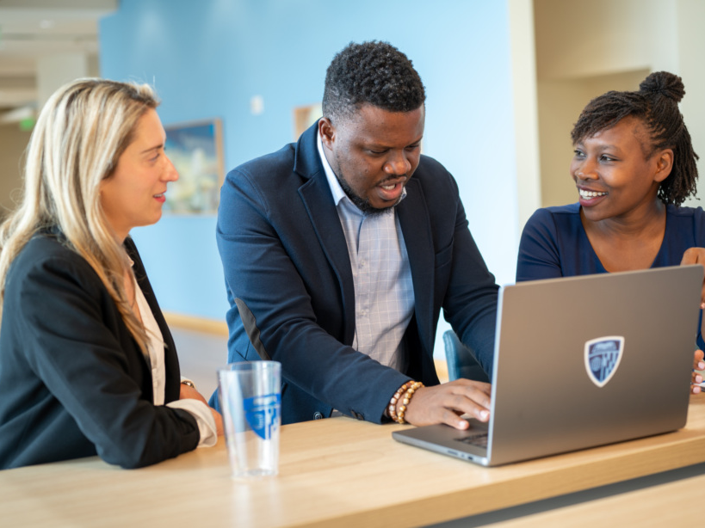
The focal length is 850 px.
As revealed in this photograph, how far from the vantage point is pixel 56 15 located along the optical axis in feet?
29.8

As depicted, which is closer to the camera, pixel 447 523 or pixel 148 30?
pixel 447 523

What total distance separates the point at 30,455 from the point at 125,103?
59cm

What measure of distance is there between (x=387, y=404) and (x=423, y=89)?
2.20ft

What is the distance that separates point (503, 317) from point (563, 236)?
3.67ft

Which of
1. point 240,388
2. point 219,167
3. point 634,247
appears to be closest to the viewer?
point 240,388

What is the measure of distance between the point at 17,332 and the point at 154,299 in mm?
353

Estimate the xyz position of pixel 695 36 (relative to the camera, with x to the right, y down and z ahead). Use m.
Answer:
(2.23, -1.48, 5.53)

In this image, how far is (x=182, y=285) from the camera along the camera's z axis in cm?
903

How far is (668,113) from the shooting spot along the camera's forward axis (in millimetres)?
2112

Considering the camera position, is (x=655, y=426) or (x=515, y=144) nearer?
(x=655, y=426)

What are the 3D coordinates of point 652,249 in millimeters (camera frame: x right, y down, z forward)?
(760, -36, 2151)

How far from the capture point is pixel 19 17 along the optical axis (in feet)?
31.7

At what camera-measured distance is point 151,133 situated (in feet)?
4.83

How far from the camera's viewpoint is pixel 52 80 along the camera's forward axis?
12982mm

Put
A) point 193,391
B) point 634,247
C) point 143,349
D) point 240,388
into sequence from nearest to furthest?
point 240,388
point 143,349
point 193,391
point 634,247

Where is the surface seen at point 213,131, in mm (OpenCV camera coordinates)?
(-1353, -1299, 8319)

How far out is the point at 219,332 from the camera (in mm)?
8350

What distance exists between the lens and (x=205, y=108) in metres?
8.46

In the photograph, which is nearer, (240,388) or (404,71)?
(240,388)

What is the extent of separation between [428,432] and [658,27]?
4927mm

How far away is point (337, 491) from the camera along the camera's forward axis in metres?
1.15

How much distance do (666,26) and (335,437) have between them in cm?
491
